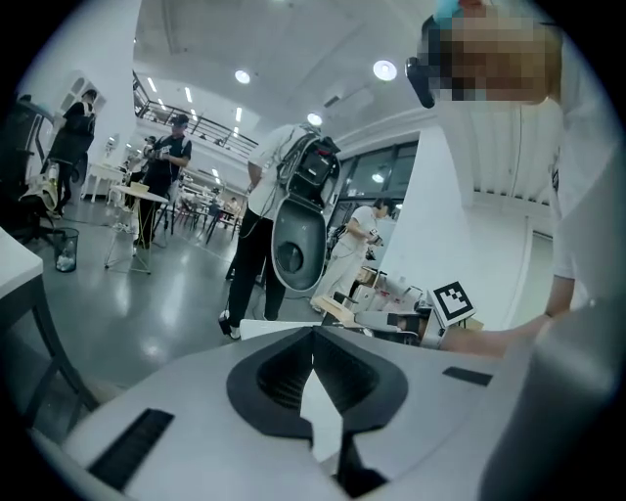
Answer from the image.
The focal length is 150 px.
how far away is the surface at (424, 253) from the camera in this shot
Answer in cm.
about 219 centimeters

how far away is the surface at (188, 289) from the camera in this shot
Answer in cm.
about 113 centimeters

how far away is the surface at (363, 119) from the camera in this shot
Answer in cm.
about 393 centimeters

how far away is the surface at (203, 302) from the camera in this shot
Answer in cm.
about 108 centimeters

